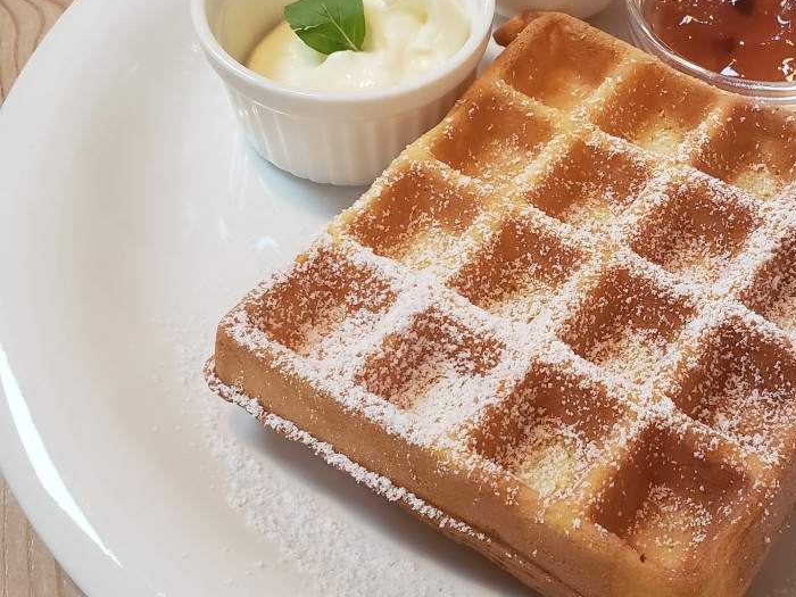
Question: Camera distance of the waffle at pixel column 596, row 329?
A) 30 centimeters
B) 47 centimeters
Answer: A

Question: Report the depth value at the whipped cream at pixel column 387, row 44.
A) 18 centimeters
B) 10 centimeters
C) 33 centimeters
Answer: C

